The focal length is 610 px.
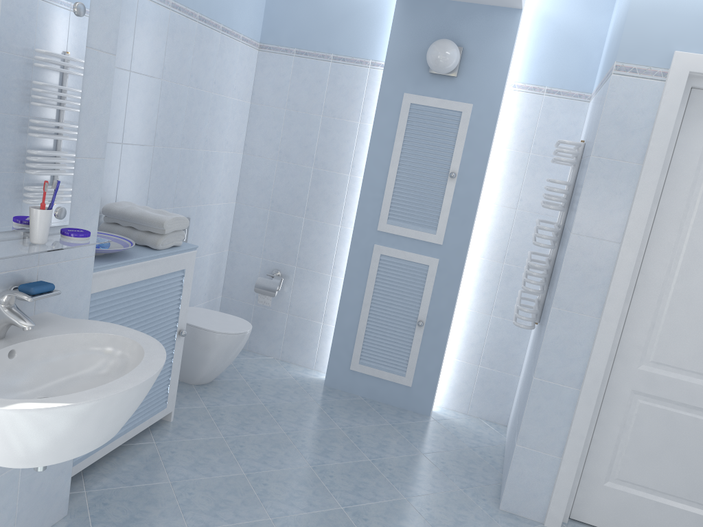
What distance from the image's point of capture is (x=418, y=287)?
12.0ft

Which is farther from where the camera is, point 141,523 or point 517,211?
point 517,211

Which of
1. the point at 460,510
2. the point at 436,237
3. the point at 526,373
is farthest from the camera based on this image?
the point at 436,237

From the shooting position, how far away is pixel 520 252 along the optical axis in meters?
3.65

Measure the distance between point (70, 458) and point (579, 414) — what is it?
6.81 ft

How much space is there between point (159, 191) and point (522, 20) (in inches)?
88.4

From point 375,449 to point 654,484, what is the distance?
132cm

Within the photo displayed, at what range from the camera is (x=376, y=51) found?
12.2ft

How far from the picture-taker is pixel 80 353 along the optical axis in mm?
1826

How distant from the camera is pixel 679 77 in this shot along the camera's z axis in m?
2.40

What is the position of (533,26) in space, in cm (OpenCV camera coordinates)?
(104, -135, 346)

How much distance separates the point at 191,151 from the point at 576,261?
2.15m

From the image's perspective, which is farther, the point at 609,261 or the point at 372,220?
the point at 372,220

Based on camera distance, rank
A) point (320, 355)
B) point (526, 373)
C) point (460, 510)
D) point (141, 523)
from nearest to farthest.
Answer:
point (141, 523), point (460, 510), point (526, 373), point (320, 355)

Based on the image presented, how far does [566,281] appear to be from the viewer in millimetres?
2638

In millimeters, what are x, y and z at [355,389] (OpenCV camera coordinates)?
(28, 797, 3852)

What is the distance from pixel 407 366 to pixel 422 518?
1.16 m

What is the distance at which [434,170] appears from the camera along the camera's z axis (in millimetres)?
3529

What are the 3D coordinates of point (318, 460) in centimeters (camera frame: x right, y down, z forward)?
(-16, 97, 299)

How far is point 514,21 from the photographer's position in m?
3.30

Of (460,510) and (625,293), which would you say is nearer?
(625,293)

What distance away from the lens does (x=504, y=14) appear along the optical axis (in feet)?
10.9

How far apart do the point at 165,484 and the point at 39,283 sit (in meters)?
1.18
